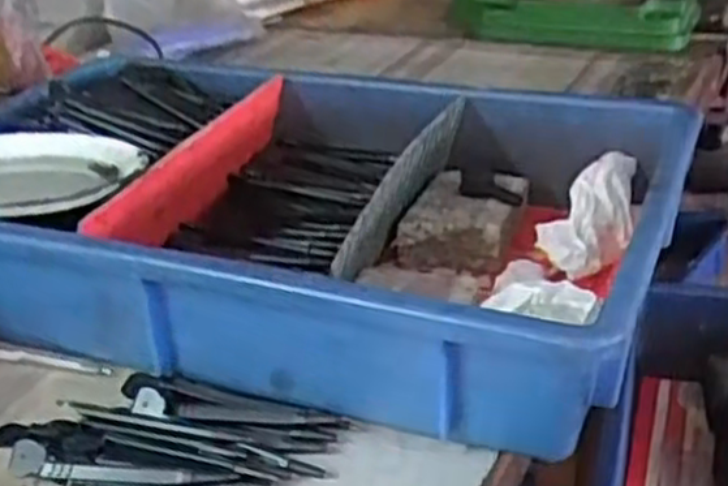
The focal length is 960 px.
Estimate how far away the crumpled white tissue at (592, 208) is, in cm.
56.6
